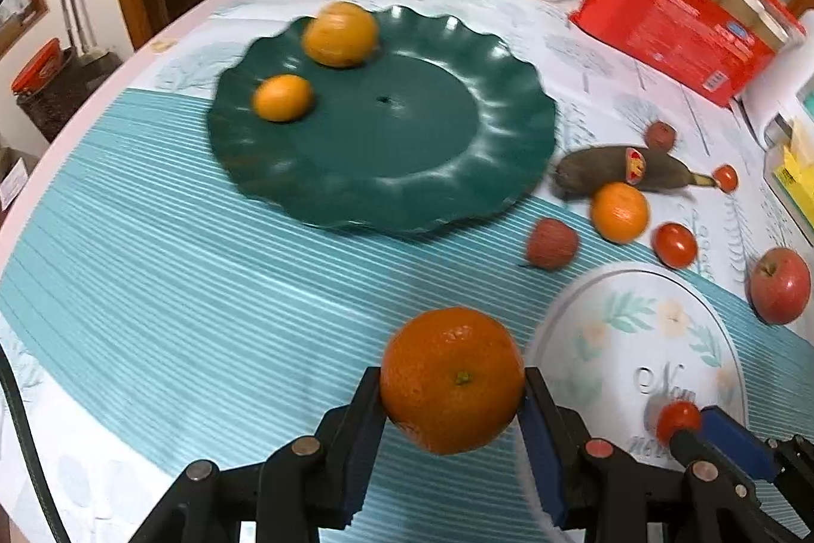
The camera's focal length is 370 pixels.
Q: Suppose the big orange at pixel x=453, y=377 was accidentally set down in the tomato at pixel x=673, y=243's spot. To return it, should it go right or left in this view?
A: left
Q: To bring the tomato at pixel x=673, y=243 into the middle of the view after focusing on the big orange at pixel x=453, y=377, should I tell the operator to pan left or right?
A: right
